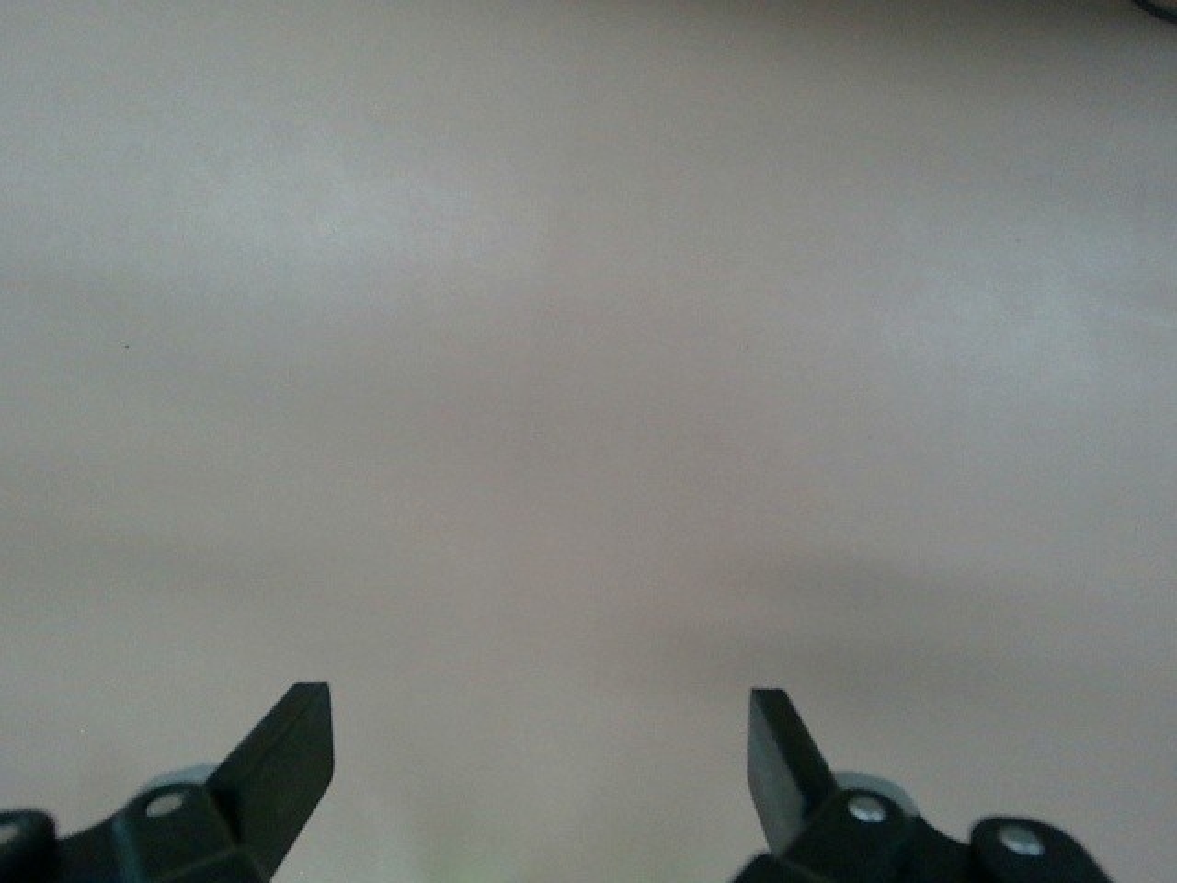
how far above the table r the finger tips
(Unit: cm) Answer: 44.0 centimeters
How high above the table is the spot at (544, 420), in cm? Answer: 0.0 centimeters
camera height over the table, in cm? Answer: 59.5 centimeters
